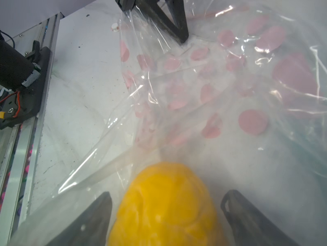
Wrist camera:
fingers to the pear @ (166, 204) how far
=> 2 centimetres
